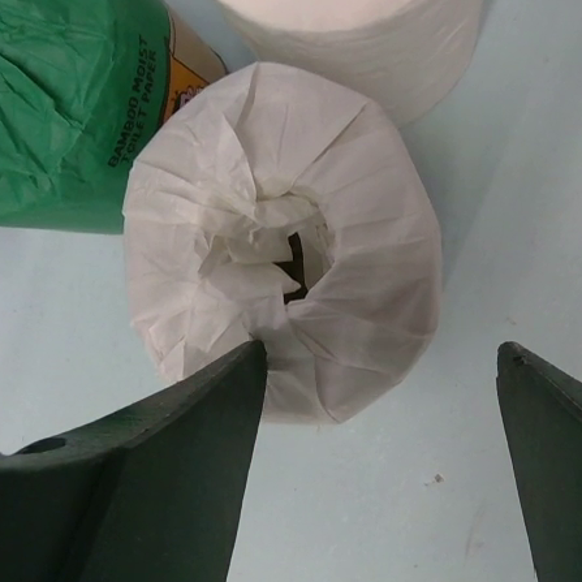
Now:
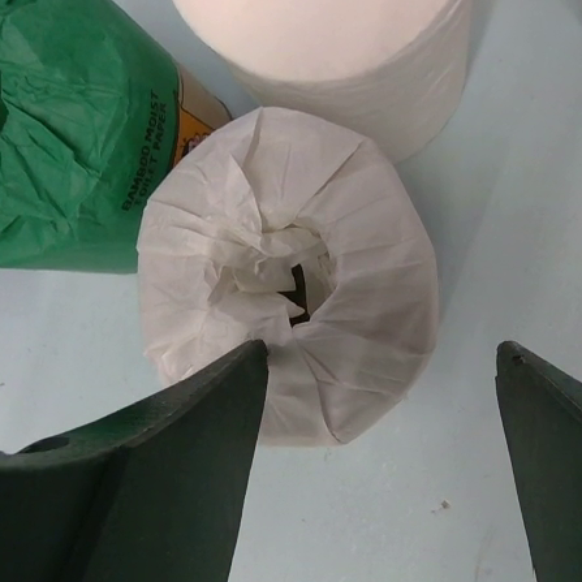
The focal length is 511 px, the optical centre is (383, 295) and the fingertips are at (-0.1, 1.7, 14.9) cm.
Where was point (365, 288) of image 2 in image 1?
[364, 265]
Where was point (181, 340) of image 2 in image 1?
[170, 312]
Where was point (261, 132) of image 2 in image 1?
[256, 90]
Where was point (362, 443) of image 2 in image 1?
[357, 415]
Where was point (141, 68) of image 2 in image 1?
[128, 9]
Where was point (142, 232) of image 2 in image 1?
[128, 196]
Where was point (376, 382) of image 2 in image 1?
[375, 361]
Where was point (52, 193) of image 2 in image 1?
[31, 145]
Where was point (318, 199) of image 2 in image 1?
[316, 167]
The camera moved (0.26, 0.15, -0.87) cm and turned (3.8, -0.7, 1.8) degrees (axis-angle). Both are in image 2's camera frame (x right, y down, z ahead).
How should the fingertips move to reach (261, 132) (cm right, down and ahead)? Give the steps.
Match in image 1: (256, 90)
Lens distortion: small
Without the rotation = (256, 90) rotated by (-3.8, 0.7, -1.8) degrees = (260, 133)
Disparity in x = 260 - 261 = -1 px, too small to triangulate
Depth by eye ≈ 15.9 cm
Right of the camera = (x - centre x) · depth / focal length = (261 - 383) · 15.9 / 511 = -3.8 cm
Down from the camera = (y - centre y) · depth / focal length = (132 - 295) · 15.9 / 511 = -5.1 cm
From the fingertips = (right, down, depth) - fingertips = (-3.8, -5.1, 15.9) - (-0.1, 1.7, 14.9) = (-3.7, -6.8, 1.0) cm
Is that point where the fingertips would close? no
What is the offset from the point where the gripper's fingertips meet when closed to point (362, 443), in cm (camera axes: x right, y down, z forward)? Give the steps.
Match in image 1: (357, 415)
Lens distortion: small
Without the rotation = (357, 415) rotated by (-3.8, 0.7, -1.8) degrees = (367, 452)
Disparity in y = 452 - 443 = 9 px, too small to triangulate
Depth by eye ≈ 26.2 cm
Right of the camera = (x - centre x) · depth / focal length = (362 - 383) · 26.2 / 511 = -1.1 cm
Down from the camera = (y - centre y) · depth / focal length = (443 - 295) · 26.2 / 511 = 7.6 cm
From the fingertips = (right, down, depth) - fingertips = (-1.1, 7.6, 26.2) - (-0.1, 1.7, 14.9) = (-1.0, 5.9, 11.3) cm
Is that point where the fingertips would close? no
